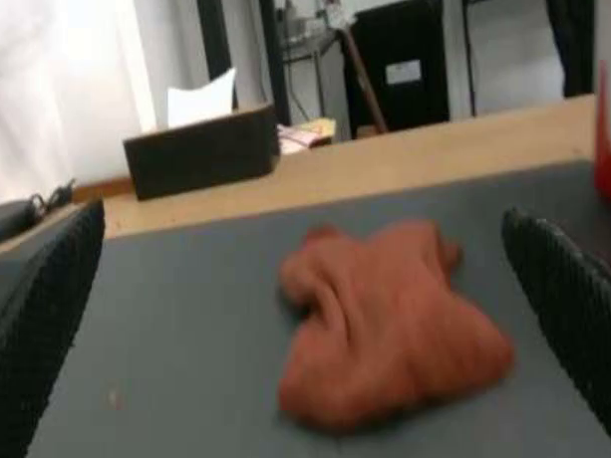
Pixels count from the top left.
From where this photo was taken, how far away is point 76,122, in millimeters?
~875 mm

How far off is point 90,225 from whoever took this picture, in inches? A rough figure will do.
~4 in

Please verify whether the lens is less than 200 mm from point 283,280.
nope

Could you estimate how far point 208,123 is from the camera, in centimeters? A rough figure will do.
~73 cm

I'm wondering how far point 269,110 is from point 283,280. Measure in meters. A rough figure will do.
~0.40 m

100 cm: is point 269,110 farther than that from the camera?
nope

